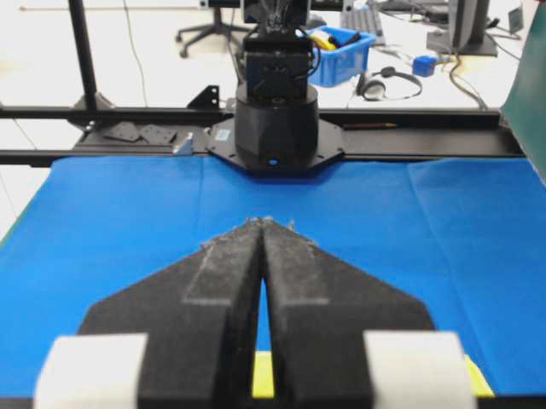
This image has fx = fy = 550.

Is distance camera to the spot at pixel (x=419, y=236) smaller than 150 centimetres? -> yes
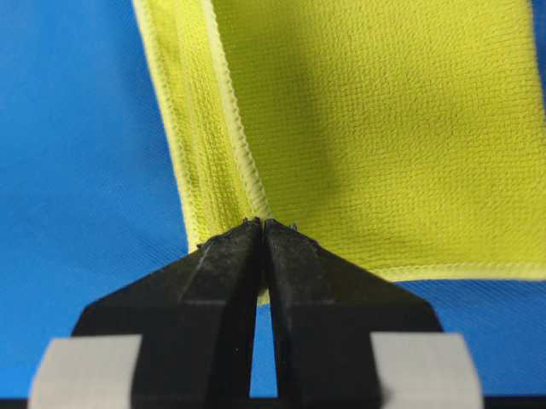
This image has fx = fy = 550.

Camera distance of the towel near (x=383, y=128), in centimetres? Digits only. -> 19.5
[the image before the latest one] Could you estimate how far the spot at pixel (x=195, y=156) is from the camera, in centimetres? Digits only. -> 85.7
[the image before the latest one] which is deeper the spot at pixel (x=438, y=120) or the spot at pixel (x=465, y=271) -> spot at pixel (x=438, y=120)
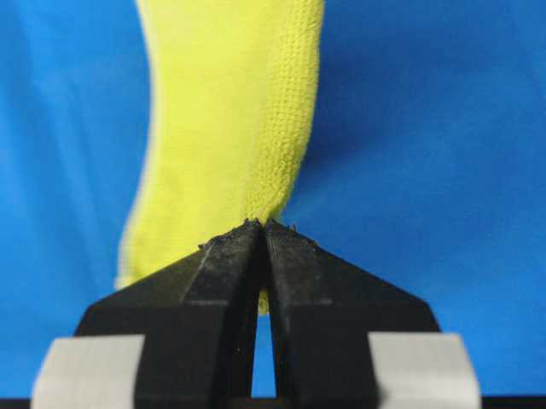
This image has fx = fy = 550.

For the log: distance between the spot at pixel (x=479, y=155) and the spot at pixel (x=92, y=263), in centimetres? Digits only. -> 22.6
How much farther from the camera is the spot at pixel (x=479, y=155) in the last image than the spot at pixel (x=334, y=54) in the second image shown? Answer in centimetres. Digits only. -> 10.7
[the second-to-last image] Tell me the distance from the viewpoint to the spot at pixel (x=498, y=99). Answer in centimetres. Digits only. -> 19.1
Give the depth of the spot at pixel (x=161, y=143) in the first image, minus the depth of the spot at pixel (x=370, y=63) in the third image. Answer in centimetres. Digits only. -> 58.0
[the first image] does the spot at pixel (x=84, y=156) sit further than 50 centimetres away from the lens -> yes
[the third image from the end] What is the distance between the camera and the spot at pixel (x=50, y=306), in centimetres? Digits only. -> 56.4
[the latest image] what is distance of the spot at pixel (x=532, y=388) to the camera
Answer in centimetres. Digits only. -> 28.6
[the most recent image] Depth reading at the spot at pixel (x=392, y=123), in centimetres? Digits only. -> 31.1
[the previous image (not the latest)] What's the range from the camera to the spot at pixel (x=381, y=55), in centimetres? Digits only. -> 19.6
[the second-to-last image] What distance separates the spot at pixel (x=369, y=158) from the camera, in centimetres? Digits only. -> 19.5
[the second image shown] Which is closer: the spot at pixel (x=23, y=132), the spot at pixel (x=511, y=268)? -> spot at pixel (x=511, y=268)
